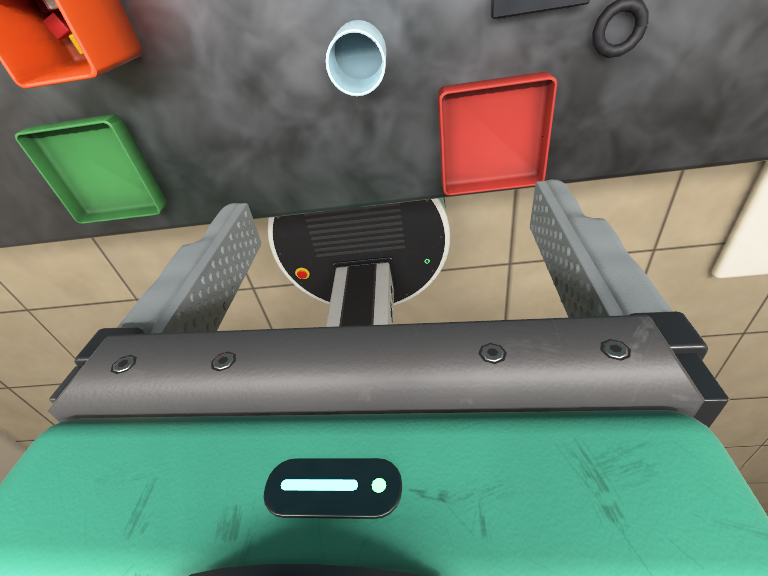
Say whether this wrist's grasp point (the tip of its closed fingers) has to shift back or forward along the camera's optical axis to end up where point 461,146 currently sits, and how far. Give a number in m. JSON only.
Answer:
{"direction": "forward", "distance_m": 0.318}

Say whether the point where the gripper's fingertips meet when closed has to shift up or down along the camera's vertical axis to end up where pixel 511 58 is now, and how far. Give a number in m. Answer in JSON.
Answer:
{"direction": "up", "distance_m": 0.209}

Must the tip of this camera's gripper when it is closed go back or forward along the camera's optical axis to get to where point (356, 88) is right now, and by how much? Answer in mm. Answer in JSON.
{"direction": "forward", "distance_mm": 246}

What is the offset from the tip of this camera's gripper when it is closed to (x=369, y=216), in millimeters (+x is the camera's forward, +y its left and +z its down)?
(1051, 45, -185)

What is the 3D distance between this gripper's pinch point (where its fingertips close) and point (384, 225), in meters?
1.080

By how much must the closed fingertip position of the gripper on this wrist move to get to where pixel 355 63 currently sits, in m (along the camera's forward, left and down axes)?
(0.263, 0.032, -0.206)

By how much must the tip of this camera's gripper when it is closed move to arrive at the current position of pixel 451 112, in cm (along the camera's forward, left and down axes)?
(29.3, -7.4, -16.8)

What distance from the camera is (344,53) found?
16.50 inches

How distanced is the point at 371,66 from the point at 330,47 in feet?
0.223

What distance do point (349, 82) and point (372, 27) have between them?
0.054 meters

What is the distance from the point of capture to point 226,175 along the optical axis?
1.682 ft

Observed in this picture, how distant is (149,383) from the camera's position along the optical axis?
0.075 m

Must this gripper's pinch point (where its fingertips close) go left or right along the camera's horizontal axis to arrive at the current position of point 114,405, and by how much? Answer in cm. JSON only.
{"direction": "left", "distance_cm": 5.0}

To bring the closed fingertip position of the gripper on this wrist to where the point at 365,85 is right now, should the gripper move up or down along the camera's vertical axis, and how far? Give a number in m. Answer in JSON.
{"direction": "up", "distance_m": 0.177}

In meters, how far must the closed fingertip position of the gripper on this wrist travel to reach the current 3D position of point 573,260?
0.073

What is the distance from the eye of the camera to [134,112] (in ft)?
1.523

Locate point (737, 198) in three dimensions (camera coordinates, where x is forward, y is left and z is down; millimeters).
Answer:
(1447, -1263, -320)

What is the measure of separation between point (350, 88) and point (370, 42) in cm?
5.5

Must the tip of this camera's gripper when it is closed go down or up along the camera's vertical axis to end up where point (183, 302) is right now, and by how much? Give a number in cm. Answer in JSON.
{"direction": "down", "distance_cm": 3.4}

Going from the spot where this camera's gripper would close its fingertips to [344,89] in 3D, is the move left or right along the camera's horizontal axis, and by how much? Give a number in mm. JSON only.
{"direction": "left", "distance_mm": 40}
